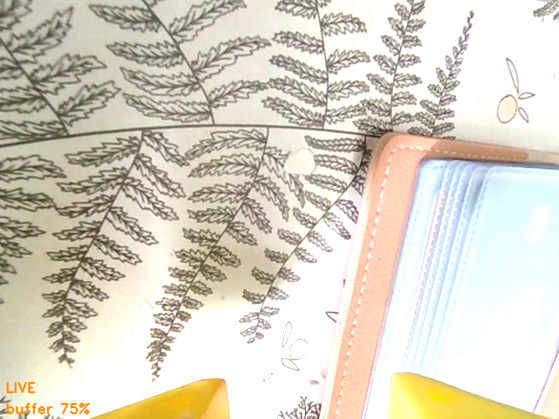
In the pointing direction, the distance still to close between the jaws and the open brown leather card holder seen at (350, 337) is 2.4 cm.
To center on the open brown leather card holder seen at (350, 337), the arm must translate right.
